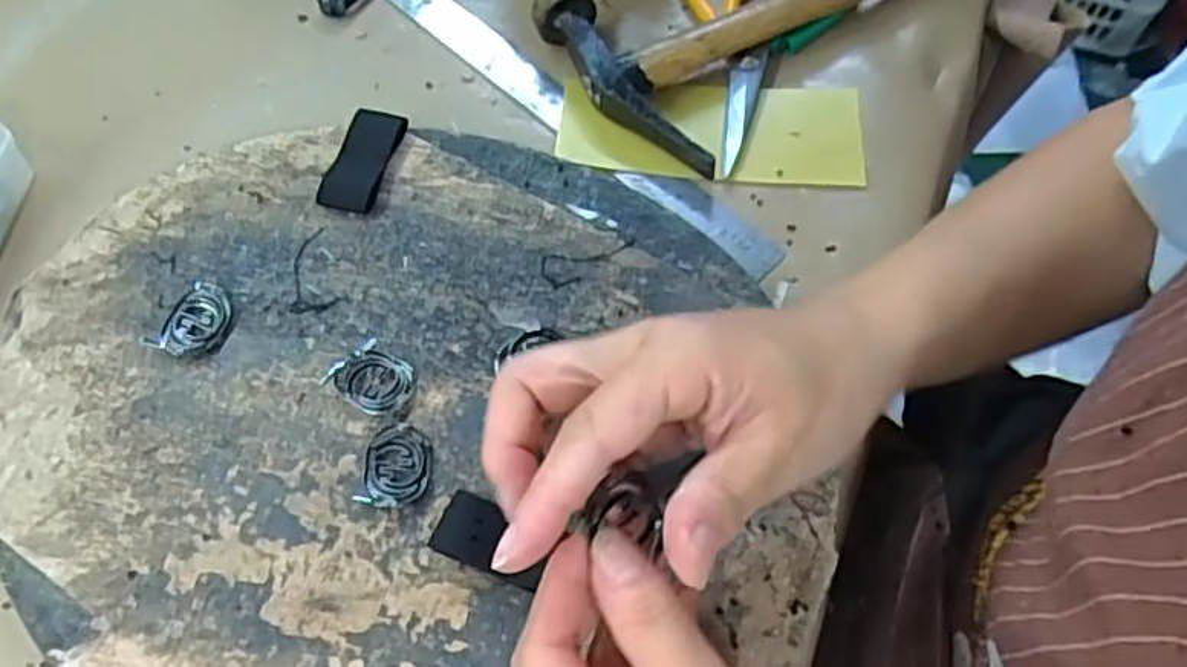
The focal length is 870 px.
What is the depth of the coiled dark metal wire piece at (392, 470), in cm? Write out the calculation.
Endpoints: (392, 425), (392, 508)
Actual span ~ 3.3 cm
Apparent span = 508 - 425 = 83 px
Depth = focal length * actual span / apparent span = 870 * 3.3 / 83 = 34.6 cm
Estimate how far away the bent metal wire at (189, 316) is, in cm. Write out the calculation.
Endpoints: (225, 290), (164, 353)
Actual span ~ 3.8 cm
Apparent span = sqrt((225 - 164)**2 + (353 - 290)**2) = 88 px
Depth = focal length * actual span / apparent span = 870 * 3.8 / 88 = 37.6 cm
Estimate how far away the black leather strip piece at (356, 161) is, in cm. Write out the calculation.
Endpoints: (382, 111), (339, 210)
Actual span ~ 5.2 cm
Apparent span = sqrt((382 - 339)**2 + (210 - 111)**2) = 108 px
Depth = focal length * actual span / apparent span = 870 * 5.2 / 108 = 41.9 cm
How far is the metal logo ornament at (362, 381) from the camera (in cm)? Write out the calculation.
Endpoints: (344, 357), (405, 404)
Actual span ~ 3.3 cm
Apparent span = sqrt((405 - 344)**2 + (404 - 357)**2) = 77 px
Depth = focal length * actual span / apparent span = 870 * 3.3 / 77 = 37.3 cm
